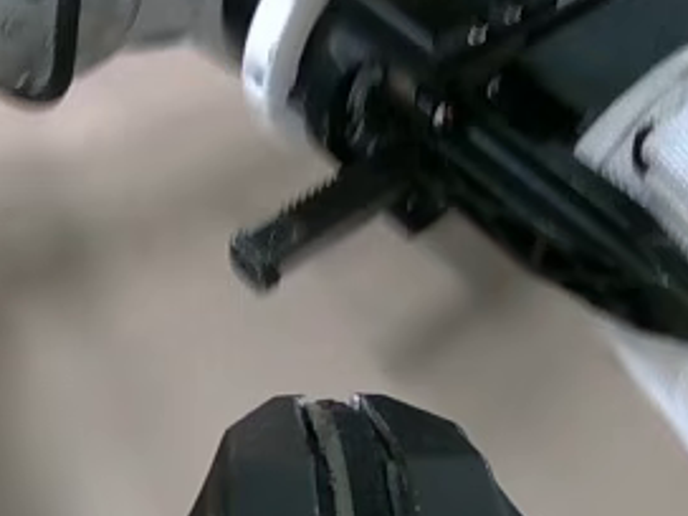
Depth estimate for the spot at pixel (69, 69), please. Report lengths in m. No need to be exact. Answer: 0.24 m.
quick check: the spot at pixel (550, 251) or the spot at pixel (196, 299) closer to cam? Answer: The spot at pixel (550, 251).
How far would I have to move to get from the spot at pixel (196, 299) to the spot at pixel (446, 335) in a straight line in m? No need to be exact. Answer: 0.07 m.
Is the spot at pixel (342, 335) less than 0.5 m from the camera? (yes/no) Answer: Yes.
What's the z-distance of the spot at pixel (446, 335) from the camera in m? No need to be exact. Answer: 0.24 m.
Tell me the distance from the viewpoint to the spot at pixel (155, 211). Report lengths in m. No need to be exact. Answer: 0.30 m.
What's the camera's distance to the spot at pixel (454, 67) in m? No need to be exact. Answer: 0.20 m.
